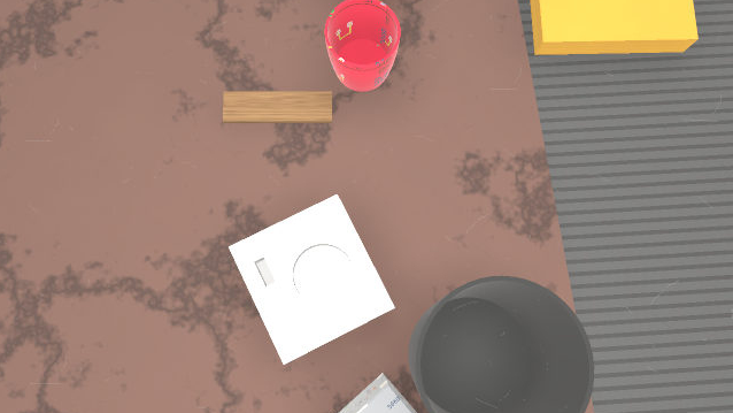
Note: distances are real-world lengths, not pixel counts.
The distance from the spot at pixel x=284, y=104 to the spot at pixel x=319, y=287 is 14 centimeters.
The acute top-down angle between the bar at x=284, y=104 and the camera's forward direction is 86 deg.
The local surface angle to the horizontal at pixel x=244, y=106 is 0 deg.
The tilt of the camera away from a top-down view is 13 deg.
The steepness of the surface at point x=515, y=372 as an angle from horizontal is 0 deg.
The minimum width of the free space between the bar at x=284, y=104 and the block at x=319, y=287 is 7 centimeters.
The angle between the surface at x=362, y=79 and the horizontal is 84 deg.
